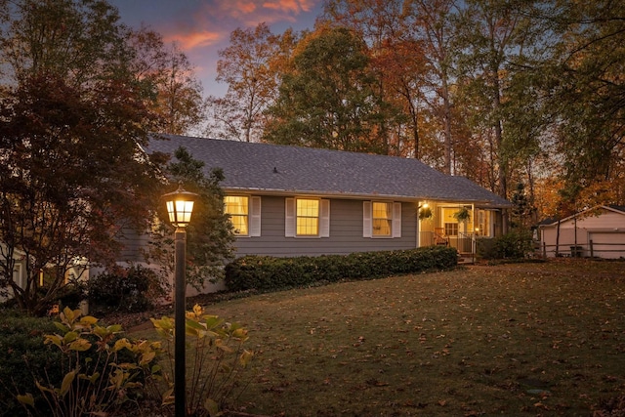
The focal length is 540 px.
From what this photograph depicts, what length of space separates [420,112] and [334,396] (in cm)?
3247

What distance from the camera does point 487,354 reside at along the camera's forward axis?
7379mm

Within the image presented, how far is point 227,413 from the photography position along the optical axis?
5270 mm

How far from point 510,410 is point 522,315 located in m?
5.43

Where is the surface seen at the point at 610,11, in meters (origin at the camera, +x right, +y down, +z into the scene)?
(6.82, -4.51, 12.28)

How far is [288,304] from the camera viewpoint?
1290 cm

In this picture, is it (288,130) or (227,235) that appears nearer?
(227,235)

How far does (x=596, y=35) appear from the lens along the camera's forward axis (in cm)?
1300

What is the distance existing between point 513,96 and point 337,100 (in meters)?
18.7

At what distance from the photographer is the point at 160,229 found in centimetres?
1274

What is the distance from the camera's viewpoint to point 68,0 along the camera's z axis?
2558 centimetres

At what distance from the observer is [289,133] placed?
29.9 m

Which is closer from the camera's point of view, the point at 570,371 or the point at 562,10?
the point at 570,371

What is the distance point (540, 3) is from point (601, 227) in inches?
920

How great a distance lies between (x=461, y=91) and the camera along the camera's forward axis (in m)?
15.2

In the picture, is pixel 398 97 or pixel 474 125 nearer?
pixel 474 125

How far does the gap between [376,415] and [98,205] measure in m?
5.82

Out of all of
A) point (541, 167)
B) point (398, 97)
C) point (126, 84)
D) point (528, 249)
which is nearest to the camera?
point (126, 84)

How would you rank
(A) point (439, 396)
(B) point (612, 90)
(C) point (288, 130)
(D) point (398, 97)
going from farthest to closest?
(D) point (398, 97), (C) point (288, 130), (B) point (612, 90), (A) point (439, 396)

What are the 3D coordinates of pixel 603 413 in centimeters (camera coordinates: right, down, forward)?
(266, 188, 492)

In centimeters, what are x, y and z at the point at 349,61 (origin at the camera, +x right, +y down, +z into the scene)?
(212, -852, 3102)

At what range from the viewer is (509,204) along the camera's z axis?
2578 cm

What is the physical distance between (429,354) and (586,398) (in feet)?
7.79
